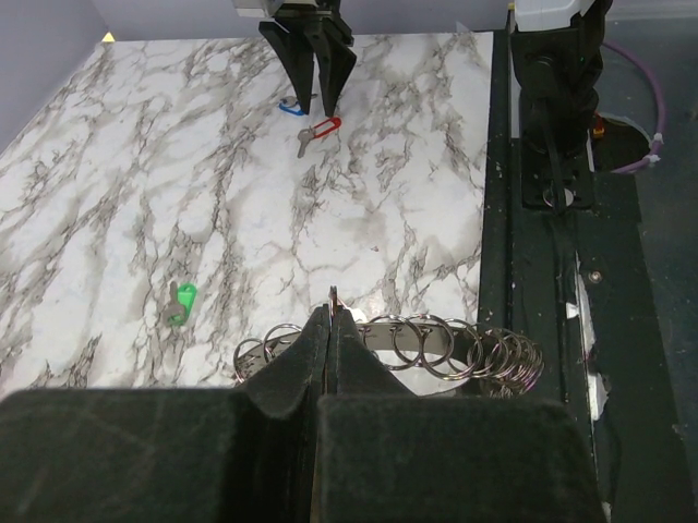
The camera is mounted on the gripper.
**Which is farther away in this picture, the spot at column 534, row 182 or the spot at column 592, row 272? Answer in a sentence.**
Ranking the spot at column 534, row 182 and the spot at column 592, row 272 by depth, the farther comes out as the spot at column 534, row 182.

**Which has the larger depth value, the spot at column 103, row 333 or the spot at column 642, row 35? Answer in a sentence.**
Of the spot at column 103, row 333 and the spot at column 642, row 35, the one farther from the camera is the spot at column 642, row 35.

**Is the spot at column 518, row 271 further back in the scene than the spot at column 331, row 80?**
no

**Give the depth of the spot at column 288, row 271 relative to the camera. (in m) No need to be exact. Answer in a sentence.**
Seen from the camera, the spot at column 288, row 271 lies at a depth of 0.45 meters.

**How far apart are the spot at column 534, row 182 and the spot at column 331, row 80 in real space, point to point? (in m) No need to be exact. Answer in a sentence.**
The vector from the spot at column 534, row 182 to the spot at column 331, row 80 has a length of 0.26 meters.

**Q: distance between the spot at column 592, row 272 and the spot at column 642, row 35? (in m) No need to be exact. Answer in a sentence.**
distance from the spot at column 592, row 272 to the spot at column 642, row 35 is roughly 0.41 meters

